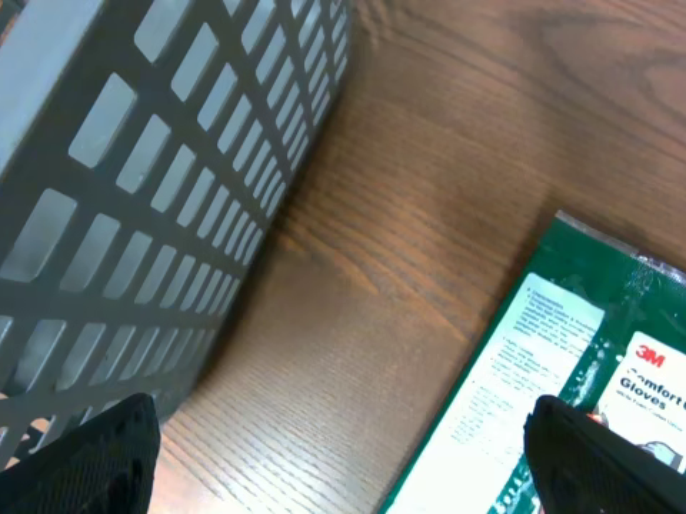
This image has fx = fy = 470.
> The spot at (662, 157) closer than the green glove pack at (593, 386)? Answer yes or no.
No.
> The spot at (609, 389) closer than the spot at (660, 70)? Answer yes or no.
Yes.
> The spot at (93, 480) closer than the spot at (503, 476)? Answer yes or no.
Yes.
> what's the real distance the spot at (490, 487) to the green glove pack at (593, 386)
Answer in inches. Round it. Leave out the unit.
3
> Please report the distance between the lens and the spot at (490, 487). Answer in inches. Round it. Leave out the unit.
11
